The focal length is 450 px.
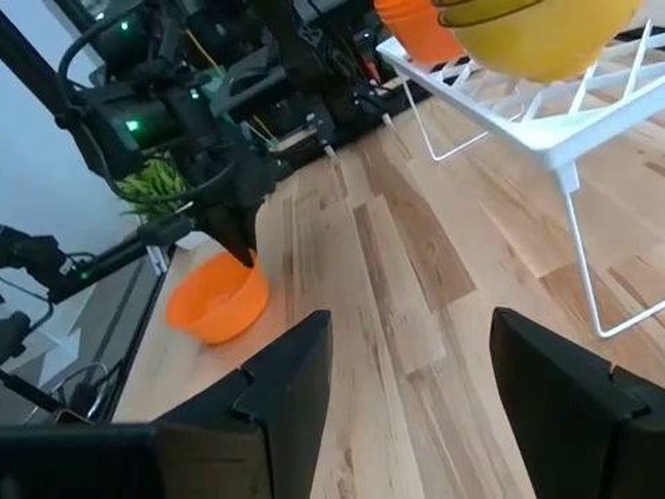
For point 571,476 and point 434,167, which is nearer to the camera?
point 571,476

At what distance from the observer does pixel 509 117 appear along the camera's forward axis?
245 millimetres

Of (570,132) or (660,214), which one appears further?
(660,214)

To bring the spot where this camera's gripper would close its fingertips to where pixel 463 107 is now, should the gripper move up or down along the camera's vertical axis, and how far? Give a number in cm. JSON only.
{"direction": "up", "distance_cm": 11.0}

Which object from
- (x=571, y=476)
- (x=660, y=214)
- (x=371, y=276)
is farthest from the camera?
(x=371, y=276)

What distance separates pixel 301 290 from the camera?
50.0 cm

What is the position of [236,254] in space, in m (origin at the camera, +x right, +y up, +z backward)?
(-0.106, -0.005, -0.518)

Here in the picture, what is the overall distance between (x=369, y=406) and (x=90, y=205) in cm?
315.3

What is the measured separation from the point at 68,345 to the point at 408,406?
300.2 cm

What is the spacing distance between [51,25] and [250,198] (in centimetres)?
316.4

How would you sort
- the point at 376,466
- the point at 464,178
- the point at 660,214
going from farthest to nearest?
1. the point at 464,178
2. the point at 660,214
3. the point at 376,466

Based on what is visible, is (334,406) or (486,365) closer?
(486,365)

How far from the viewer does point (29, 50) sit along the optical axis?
624 millimetres

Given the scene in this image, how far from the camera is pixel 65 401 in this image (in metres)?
2.245

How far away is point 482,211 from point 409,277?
10.2cm

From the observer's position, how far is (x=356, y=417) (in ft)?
1.097

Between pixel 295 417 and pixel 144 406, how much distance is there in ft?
1.562

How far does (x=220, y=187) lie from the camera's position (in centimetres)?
46.2

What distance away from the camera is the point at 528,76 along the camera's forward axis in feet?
0.808

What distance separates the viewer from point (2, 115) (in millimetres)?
2743

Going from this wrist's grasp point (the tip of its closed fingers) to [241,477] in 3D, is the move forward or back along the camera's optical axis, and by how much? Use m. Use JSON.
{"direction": "back", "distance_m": 0.054}

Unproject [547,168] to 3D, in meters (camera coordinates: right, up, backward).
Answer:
(0.099, 0.037, -0.198)

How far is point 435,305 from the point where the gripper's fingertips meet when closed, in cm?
27.9

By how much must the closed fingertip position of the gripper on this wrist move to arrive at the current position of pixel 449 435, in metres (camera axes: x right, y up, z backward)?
(0.055, -0.102, -0.177)

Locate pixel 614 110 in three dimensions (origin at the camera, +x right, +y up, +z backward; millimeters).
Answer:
(125, 62, -188)

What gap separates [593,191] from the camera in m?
0.375

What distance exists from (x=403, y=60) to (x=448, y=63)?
0.063m
